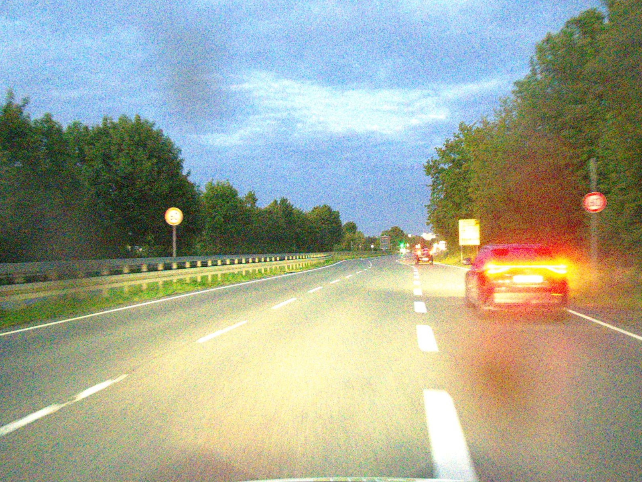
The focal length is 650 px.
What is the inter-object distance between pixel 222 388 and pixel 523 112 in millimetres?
41311

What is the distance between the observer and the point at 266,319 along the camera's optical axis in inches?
541

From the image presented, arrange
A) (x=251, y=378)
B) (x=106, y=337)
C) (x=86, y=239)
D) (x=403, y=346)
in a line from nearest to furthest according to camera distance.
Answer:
1. (x=251, y=378)
2. (x=403, y=346)
3. (x=106, y=337)
4. (x=86, y=239)

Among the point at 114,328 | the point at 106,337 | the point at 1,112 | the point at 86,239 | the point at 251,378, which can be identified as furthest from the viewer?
the point at 86,239

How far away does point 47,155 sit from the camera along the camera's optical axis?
1765 inches

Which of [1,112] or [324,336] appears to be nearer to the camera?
[324,336]

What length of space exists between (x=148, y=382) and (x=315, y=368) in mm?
2077

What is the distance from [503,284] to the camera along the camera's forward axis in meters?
12.6

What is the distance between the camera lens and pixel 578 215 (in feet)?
122

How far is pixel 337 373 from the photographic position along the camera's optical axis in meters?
7.87

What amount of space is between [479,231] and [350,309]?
6085 centimetres

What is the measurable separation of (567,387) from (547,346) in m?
3.14

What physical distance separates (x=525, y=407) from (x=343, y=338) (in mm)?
4902

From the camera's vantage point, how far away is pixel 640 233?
2099cm

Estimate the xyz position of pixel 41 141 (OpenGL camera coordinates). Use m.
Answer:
(-19.06, 6.42, -44.44)

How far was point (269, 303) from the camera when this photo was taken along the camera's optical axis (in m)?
17.6

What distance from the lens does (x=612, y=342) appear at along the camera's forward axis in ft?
33.8

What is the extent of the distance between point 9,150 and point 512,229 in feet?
125

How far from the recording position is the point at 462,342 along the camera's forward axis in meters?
10.5

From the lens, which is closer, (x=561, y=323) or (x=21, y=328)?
(x=21, y=328)

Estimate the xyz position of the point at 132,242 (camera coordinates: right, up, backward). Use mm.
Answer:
(-17633, -85, -60869)

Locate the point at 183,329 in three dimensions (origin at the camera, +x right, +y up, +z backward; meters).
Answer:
(-2.57, -1.56, -12.13)

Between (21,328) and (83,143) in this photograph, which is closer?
(21,328)
